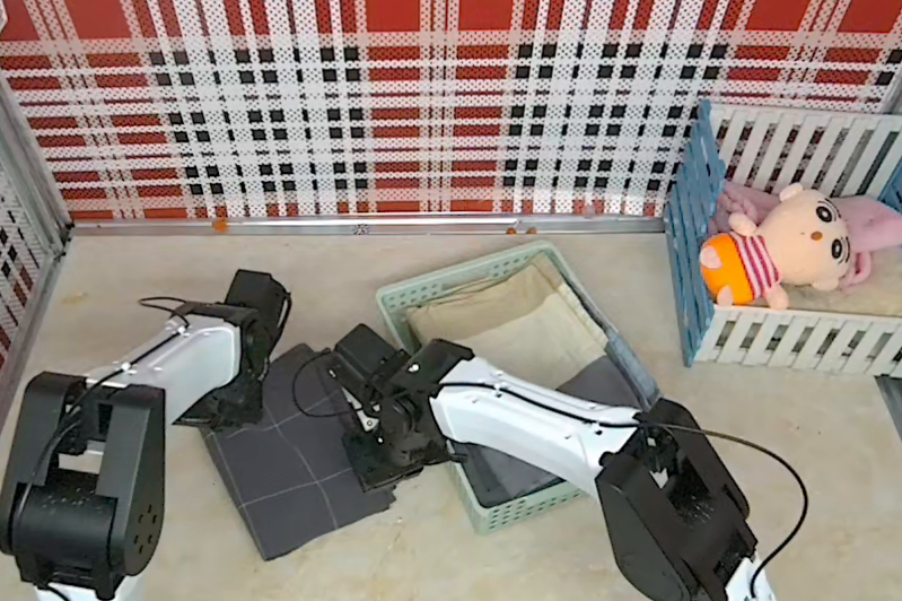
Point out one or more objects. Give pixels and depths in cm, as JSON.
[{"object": "cream fluffy crib mattress", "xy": [892, 284], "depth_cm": 104.9}, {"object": "pink plush doll", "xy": [773, 242], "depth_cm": 98.6}]
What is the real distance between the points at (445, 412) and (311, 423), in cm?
34.0
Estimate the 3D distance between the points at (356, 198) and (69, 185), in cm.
42.8
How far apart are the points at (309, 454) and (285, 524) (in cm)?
8.6
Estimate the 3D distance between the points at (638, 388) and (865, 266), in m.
0.37
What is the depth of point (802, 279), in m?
1.00
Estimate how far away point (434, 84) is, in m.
1.11
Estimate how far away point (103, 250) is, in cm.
124.1
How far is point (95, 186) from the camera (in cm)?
124.4
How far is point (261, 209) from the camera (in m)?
1.28
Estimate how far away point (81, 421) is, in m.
0.58
